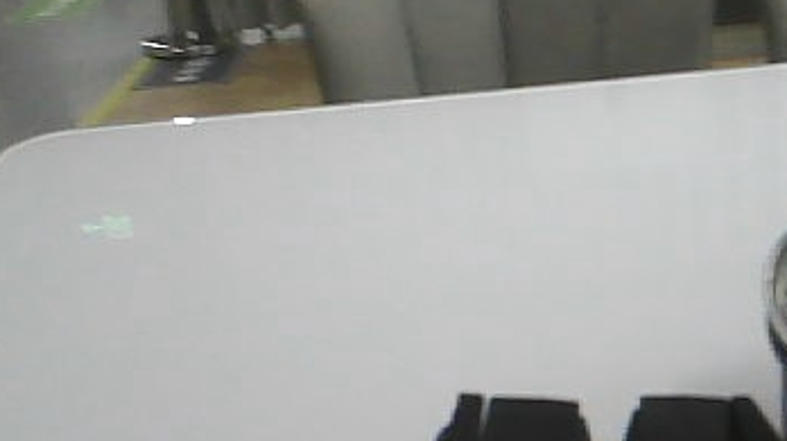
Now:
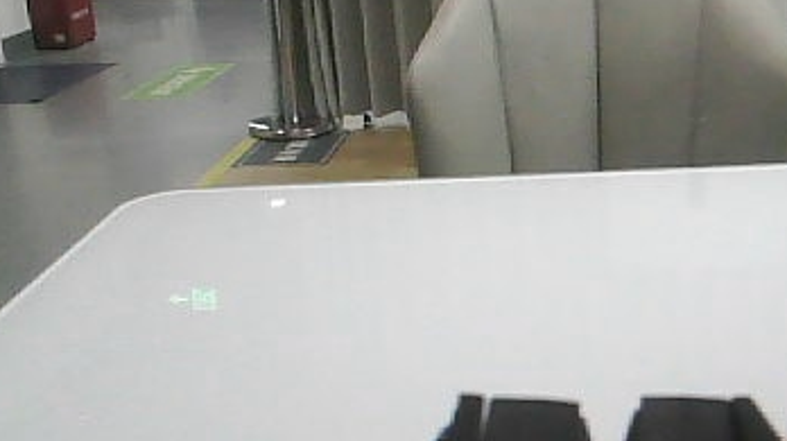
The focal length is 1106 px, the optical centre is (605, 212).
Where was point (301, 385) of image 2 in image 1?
[207, 336]
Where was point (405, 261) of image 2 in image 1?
[308, 196]
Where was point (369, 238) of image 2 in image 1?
[269, 174]
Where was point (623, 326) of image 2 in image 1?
[535, 253]
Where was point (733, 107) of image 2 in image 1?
[638, 11]
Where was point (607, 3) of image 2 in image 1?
out of view
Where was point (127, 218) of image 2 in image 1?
[8, 165]
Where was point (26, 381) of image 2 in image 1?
out of view
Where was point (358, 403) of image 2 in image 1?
[267, 351]
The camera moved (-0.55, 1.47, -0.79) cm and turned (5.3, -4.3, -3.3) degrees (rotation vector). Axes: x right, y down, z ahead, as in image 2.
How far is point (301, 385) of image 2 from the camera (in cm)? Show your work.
Same point in image 1: (207, 336)
Lens distortion: small
Without the rotation = (207, 336) rotated by (-5.3, 4.3, 3.3) degrees = (284, 416)
Disparity in y = 416 - 385 = 31 px
Pixels from centre = 416 - 212 = 204 px
Depth = (focal length · move down - pixels from centre · move ahead) / disparity = (1106 · 1.47 - 204 · (-0.79)) / 31 = (1625.82 - (-161.16)) / 31 = 1786.98 / 31 = 57.6 cm
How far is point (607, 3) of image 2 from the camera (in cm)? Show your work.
Same point in image 1: out of view, so can't triangulate
Depth ≈ 139.0 cm
